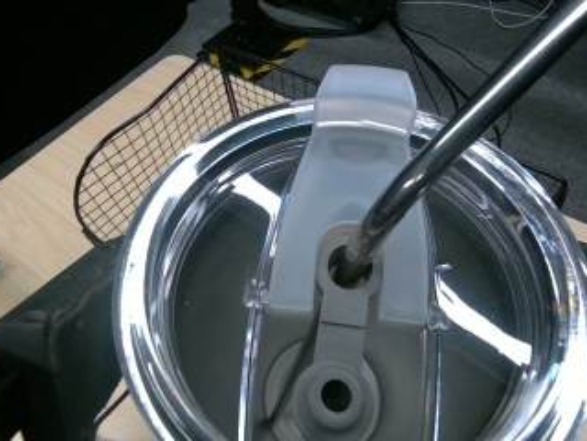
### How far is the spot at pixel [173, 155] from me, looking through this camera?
about 530 mm

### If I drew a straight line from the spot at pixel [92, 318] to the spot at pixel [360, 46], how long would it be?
about 1759 mm

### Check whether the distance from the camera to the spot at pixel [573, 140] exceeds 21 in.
yep

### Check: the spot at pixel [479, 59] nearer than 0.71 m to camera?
nope

